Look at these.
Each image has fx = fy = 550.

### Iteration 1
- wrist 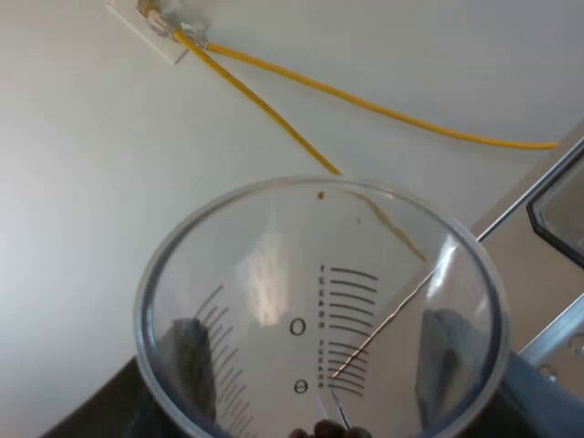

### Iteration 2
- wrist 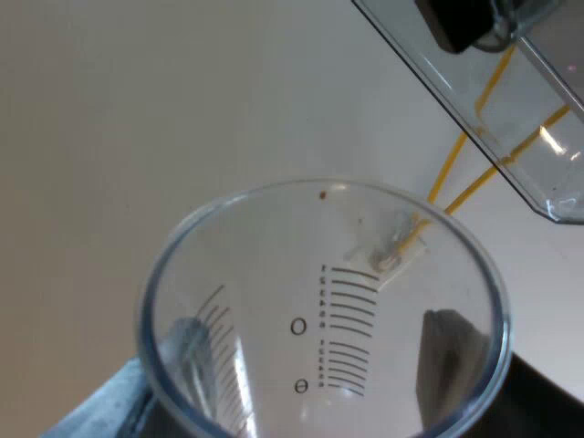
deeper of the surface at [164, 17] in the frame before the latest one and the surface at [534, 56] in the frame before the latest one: surface at [534, 56] in the frame before the latest one
